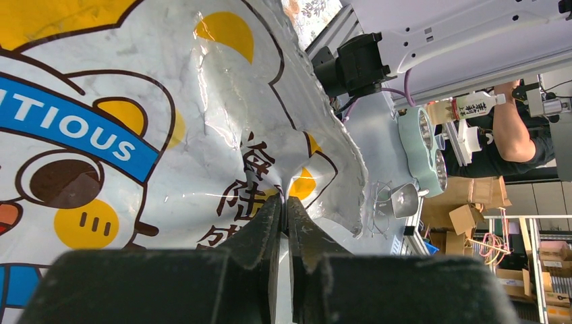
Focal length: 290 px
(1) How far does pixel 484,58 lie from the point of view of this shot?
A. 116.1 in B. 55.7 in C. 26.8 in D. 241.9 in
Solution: C.
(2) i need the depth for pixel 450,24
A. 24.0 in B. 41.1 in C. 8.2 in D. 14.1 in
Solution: D.
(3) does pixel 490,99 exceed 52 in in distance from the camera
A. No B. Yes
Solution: A.
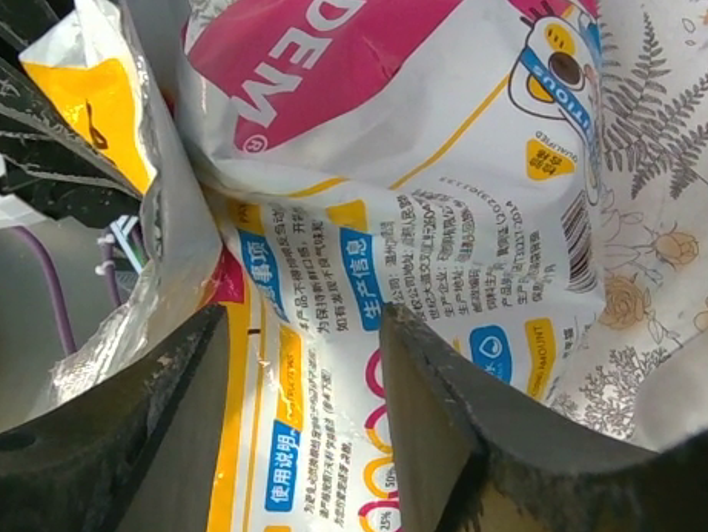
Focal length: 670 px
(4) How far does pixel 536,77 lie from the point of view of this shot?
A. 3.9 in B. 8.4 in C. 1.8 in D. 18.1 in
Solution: B.
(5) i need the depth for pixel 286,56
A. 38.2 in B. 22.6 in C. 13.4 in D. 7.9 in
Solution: D.
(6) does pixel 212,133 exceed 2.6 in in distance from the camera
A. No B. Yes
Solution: B.
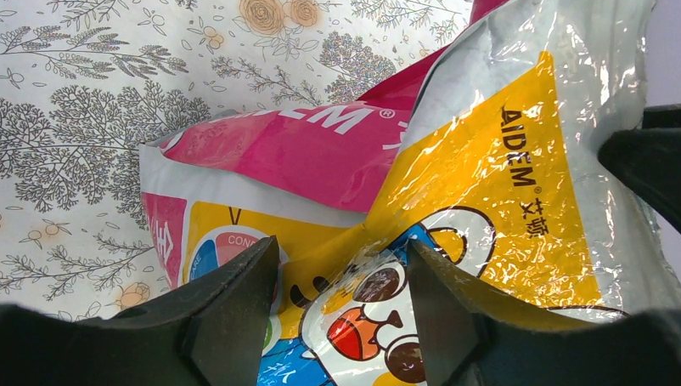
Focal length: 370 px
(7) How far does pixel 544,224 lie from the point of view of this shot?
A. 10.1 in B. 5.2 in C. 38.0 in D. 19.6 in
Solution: B.
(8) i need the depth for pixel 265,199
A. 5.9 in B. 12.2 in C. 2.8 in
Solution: A.
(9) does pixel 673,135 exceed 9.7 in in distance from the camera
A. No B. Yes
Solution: A.
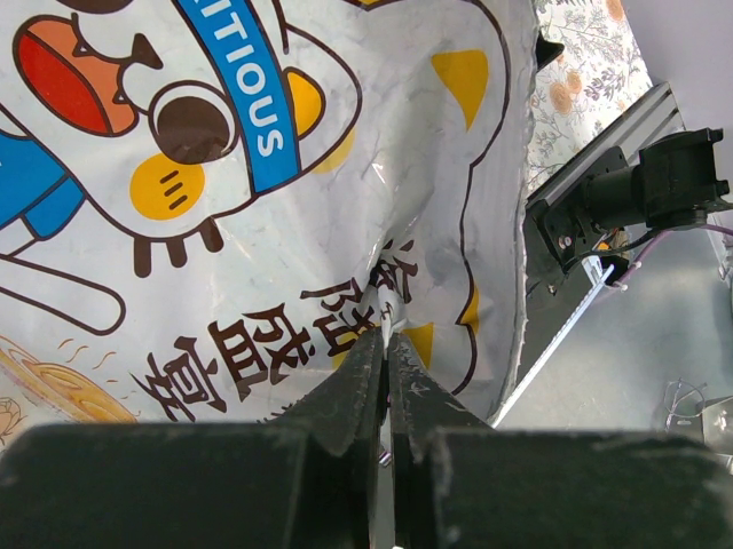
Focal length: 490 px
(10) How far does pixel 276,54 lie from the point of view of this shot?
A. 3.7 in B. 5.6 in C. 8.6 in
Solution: B.
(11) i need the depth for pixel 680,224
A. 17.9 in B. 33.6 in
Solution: A.
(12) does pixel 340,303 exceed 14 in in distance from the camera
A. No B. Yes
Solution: A.
